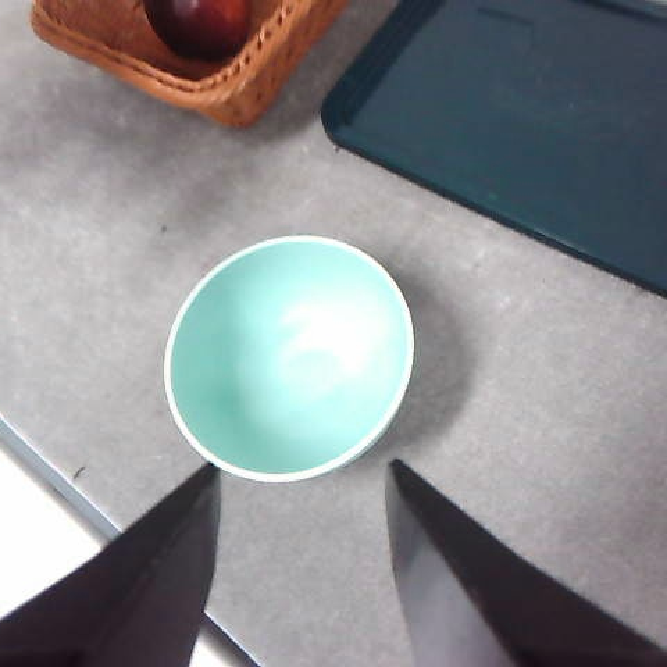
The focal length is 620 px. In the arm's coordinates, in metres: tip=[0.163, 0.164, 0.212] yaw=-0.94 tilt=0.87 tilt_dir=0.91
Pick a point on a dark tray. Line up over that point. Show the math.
Dark tray: pixel (567, 139)
Where the gripper would land: (429, 572)
Error right in the picture ≈ 0.096 m
Error up in the picture ≈ 0.222 m
Picture right, in the arm's axes = (cos(yaw), sin(yaw)) = (cos(-0.94), sin(-0.94)) = (0.590, -0.808)
Picture up, in the arm's axes = (-sin(yaw), cos(yaw)) = (0.808, 0.590)
Move = error right * picture right + error up * picture up = 0.096 * (0.590, -0.808) + 0.222 * (0.808, 0.590) = (0.236, 0.053) m
Goal = tip + move = (0.163, 0.164) + (0.236, 0.053) = (0.399, 0.217) m
Distance to move = sqrt(0.236^2 + 0.053^2) = 0.242 m
Lined up before moving (within 0.02 m)? 0.242 >= 0.02, so no
